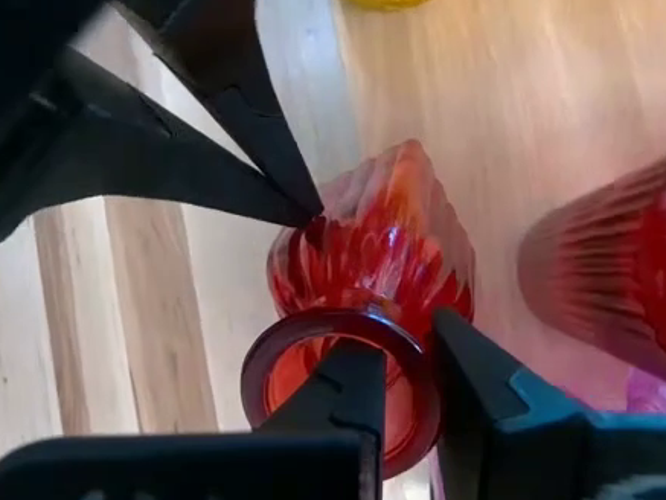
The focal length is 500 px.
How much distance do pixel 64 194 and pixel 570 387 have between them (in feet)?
0.578

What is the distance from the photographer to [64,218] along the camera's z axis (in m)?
0.280

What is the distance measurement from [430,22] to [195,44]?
146 millimetres

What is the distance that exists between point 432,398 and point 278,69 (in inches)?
8.47

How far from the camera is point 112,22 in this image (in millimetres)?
279

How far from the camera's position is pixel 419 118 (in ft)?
0.656

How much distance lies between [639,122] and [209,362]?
22.2cm

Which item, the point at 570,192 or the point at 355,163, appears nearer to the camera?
the point at 570,192

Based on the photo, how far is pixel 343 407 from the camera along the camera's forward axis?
0.064 metres

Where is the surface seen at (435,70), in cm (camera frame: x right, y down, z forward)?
(4.2, -7.3, 20.0)

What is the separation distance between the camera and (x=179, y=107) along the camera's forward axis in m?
0.266

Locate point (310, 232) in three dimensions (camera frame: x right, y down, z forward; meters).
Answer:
(-0.005, -0.004, 0.122)

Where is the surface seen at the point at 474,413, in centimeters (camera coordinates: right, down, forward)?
(1.9, 2.2, 6.5)

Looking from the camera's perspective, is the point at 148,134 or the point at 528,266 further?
the point at 528,266

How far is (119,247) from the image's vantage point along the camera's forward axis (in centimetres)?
27.2

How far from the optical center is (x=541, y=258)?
0.569 feet

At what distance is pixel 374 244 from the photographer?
11.2cm

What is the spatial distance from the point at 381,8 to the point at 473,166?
2.98 inches

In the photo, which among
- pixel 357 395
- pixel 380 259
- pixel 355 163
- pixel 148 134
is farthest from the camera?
pixel 355 163

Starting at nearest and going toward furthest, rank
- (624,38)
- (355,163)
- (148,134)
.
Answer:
1. (148,134)
2. (624,38)
3. (355,163)

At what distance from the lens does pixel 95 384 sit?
270 millimetres

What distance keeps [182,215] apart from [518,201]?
170mm

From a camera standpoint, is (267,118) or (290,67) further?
(290,67)
